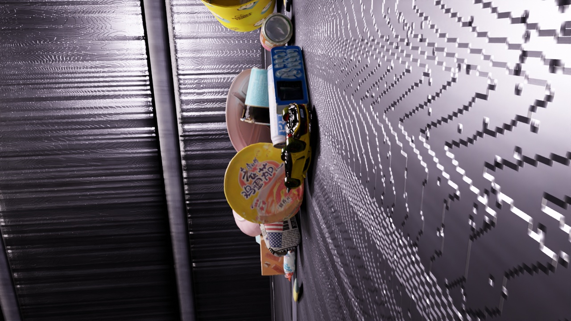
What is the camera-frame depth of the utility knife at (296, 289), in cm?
86.2
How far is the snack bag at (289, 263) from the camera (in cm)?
91.3
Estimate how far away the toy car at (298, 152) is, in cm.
59.2
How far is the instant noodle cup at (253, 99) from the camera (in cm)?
91.8
